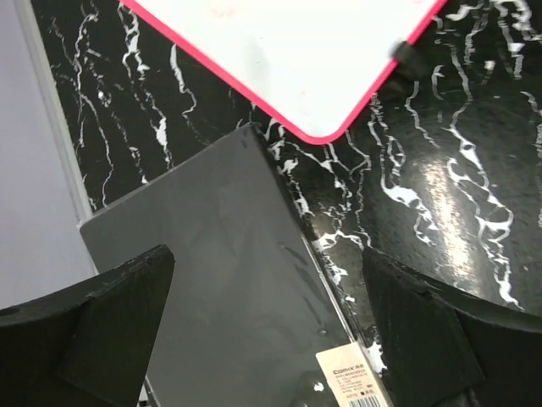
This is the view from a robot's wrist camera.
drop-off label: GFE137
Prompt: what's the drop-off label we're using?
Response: The drop-off label is GFE137.

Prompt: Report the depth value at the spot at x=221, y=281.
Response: around 32.1 cm

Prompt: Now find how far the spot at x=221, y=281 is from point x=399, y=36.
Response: around 25.8 cm

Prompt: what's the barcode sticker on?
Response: The barcode sticker is on the dark grey flat case.

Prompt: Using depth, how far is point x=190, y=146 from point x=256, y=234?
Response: around 11.1 cm

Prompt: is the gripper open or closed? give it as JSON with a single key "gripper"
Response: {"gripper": "open"}

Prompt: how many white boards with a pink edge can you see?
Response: Just one.

